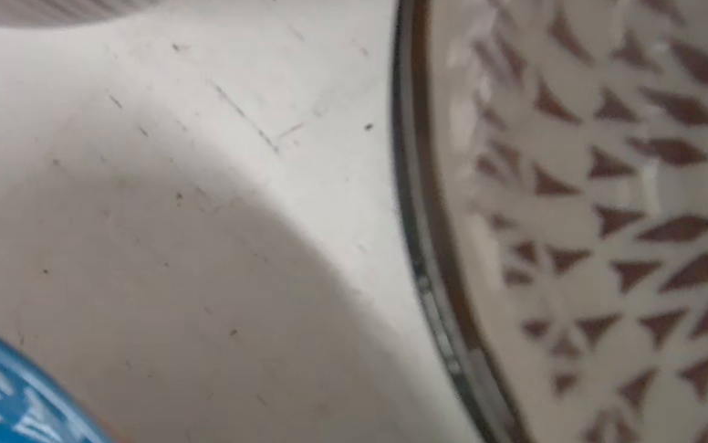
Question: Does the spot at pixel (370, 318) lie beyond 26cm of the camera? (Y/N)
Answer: N

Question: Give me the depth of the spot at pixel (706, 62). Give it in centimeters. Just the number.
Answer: 9.4

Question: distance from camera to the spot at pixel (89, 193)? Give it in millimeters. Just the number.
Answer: 114

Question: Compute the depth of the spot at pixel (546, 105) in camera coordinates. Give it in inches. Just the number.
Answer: 3.2

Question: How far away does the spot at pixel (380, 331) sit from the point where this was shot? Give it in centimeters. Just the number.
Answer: 11.5

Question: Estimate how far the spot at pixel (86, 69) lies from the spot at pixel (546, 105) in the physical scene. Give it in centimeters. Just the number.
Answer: 8.3

